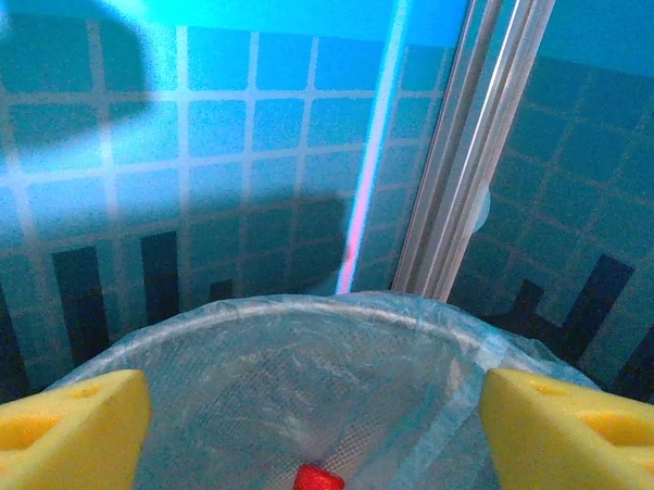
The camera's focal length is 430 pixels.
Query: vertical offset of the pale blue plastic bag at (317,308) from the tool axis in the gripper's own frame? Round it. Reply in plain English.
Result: For the arm to point straight at the pale blue plastic bag at (317,308), its up/down shift in the gripper's own frame is 0.06m down.
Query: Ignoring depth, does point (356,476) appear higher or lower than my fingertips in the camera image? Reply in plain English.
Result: Point (356,476) is lower in the camera image.
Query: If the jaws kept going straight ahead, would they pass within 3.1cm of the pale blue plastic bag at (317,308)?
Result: no
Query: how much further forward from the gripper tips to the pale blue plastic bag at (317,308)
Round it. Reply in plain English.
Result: In the pointing direction, the distance still to close between the jaws and the pale blue plastic bag at (317,308) is 0.11m.
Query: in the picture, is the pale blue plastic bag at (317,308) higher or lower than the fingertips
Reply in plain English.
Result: The pale blue plastic bag at (317,308) is higher in the picture.
